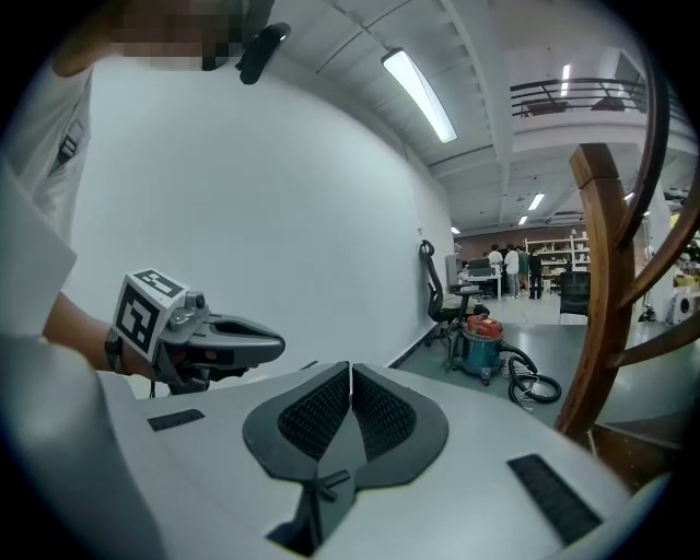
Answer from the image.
**Is the vacuum cleaner located at (481, 343) farther from the camera than the point at (237, 282), or is it the other way around?**
The vacuum cleaner located at (481, 343)

**Is the point at (494, 237) farther from the camera than the point at (359, 202), or is it the other way around?**
The point at (494, 237)

**Is the point at (369, 196) farther from the camera than the point at (475, 190), or is it the other way around?**
The point at (475, 190)

**Is the point at (426, 302) farther from the camera than the point at (373, 154), or is it the other way around?**
The point at (426, 302)

**Checking: how far is the vacuum cleaner located at (481, 343) from the point at (359, 202)? Round it.**
Around 1.34 m

**Give me the direct distance from the point at (373, 154) to the point at (426, 302). Round it.**
Around 1.63 m

